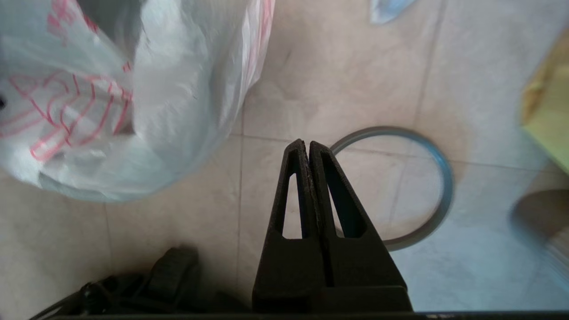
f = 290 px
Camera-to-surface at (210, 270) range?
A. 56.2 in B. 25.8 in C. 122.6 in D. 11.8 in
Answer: B.
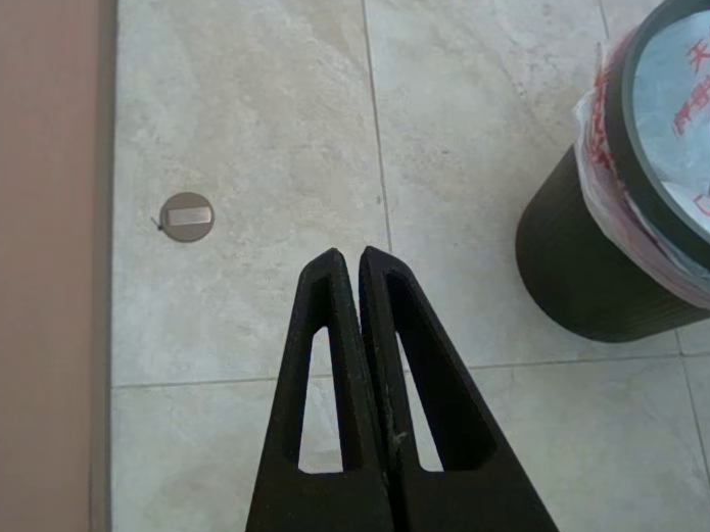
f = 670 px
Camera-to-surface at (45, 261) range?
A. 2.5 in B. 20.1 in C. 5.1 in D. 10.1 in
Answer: B.
